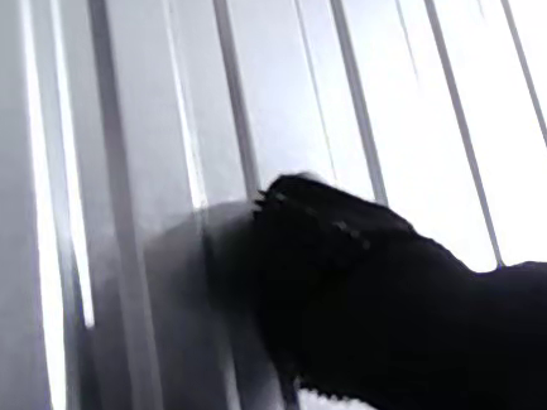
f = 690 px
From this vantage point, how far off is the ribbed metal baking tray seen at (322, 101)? 136mm
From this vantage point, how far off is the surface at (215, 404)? 103mm
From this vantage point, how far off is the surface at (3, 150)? 93mm
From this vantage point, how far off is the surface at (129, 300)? 104mm
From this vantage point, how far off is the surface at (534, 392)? 64mm
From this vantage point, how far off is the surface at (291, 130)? 131mm
